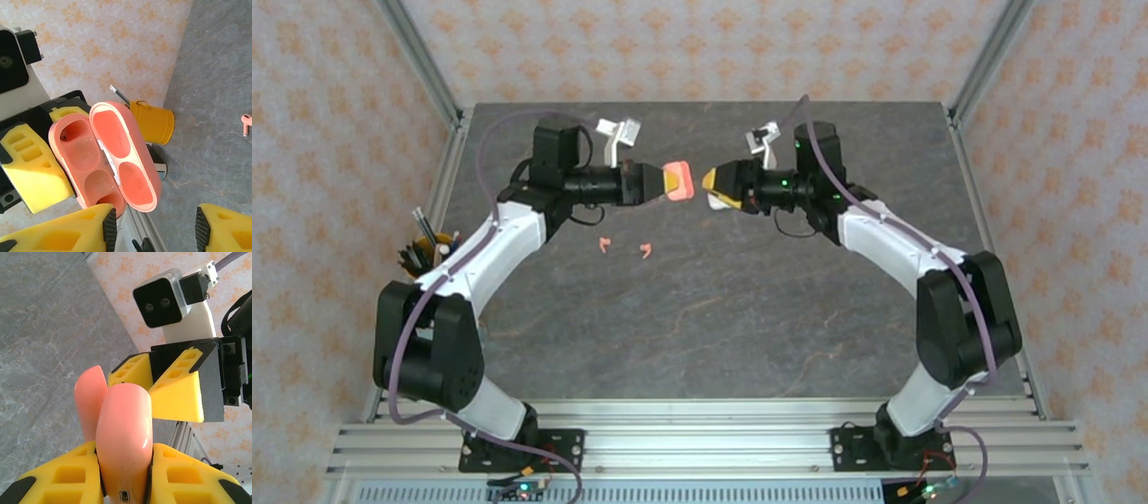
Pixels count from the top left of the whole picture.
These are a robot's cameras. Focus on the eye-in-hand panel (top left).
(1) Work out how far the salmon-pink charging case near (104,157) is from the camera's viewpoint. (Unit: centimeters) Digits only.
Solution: 13.1
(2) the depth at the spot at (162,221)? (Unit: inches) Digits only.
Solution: 21.6
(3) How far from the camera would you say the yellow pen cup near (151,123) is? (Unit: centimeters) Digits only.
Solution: 56.3
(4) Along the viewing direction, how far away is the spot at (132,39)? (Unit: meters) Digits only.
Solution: 0.678
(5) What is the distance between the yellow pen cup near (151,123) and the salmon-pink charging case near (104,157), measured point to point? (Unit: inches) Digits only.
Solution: 17.3
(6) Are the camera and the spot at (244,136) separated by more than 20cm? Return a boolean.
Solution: true
